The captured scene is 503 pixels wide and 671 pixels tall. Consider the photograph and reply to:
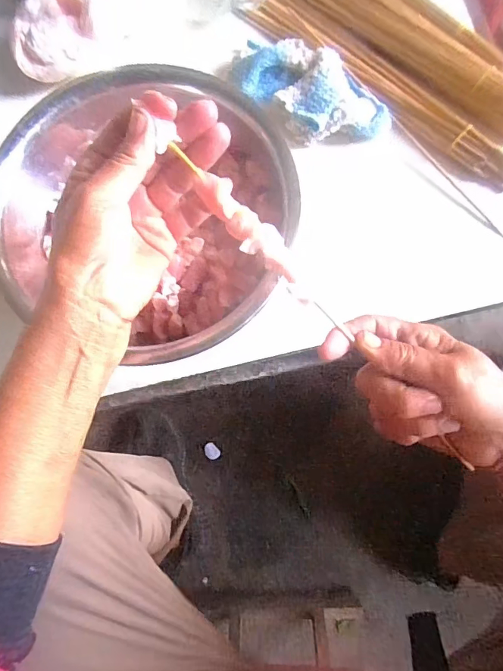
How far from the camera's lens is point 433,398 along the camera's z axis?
24.6 centimetres

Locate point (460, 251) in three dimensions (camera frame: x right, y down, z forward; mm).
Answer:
(190, -77, 386)

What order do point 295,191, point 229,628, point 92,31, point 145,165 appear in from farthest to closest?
point 229,628, point 92,31, point 295,191, point 145,165

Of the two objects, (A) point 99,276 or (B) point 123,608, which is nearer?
(A) point 99,276

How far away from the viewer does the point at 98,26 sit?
379mm

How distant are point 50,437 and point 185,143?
185mm

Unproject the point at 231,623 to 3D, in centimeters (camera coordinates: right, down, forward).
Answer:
(-3.1, 45.2, 66.6)

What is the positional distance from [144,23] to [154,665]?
0.55 meters

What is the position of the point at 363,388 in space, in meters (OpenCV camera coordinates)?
(0.071, 0.033, 0.269)

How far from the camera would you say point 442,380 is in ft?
0.80

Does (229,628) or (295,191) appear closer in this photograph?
(295,191)

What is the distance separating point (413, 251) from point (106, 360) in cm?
29.3

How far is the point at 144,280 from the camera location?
0.854 feet

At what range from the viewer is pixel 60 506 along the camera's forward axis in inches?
10.29

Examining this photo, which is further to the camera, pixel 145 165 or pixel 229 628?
pixel 229 628

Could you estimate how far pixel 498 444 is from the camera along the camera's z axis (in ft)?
0.83

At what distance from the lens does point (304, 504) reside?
0.74m

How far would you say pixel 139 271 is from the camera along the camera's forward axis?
0.26m

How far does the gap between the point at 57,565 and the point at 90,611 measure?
0.146ft

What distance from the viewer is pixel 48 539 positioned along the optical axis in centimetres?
25.8

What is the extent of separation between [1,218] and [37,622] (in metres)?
0.28

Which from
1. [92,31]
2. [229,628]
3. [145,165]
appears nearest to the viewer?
[145,165]

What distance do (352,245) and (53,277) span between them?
27.5 centimetres
